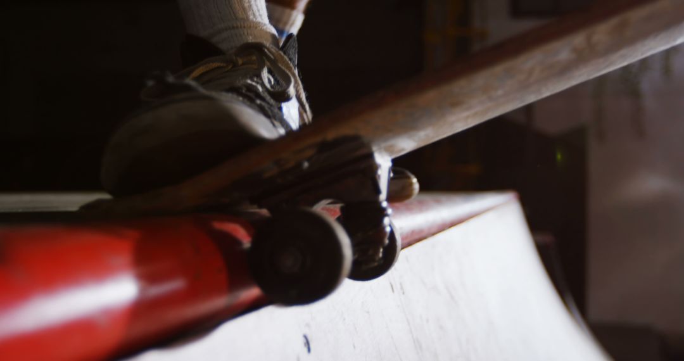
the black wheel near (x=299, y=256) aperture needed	5.2 centimeters
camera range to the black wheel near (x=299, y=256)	34.2 centimeters
